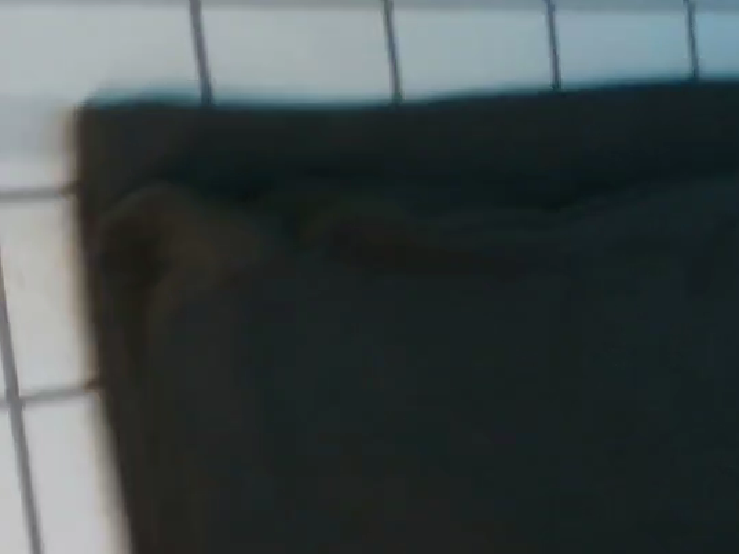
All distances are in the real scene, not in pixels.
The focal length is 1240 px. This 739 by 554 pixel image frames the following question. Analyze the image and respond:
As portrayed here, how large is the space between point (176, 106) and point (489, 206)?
0.076 metres

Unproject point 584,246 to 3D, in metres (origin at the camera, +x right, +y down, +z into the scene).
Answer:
(0.050, -0.007, 0.292)

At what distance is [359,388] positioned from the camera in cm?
25.5

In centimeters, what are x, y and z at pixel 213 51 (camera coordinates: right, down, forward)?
(-3.1, -4.4, 25.0)

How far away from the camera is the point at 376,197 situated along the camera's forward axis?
10.29 inches

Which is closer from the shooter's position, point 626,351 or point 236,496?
point 236,496

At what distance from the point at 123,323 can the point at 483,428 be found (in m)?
0.085

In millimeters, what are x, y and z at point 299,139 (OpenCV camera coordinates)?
(-14, -28, 256)

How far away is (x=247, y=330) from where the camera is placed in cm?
24.4

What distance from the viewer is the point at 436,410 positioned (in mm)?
266

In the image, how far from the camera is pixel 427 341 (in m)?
0.265

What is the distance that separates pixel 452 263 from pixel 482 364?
2.4cm

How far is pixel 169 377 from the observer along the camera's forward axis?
0.236 m

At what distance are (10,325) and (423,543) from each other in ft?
0.323

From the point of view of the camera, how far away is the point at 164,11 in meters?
0.244

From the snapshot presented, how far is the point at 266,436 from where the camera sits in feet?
0.802

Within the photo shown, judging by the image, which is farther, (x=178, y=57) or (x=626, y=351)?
(x=626, y=351)

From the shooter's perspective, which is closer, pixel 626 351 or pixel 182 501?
pixel 182 501

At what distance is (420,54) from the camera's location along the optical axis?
10.90 inches

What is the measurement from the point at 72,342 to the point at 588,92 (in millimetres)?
140

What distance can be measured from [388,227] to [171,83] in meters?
0.053
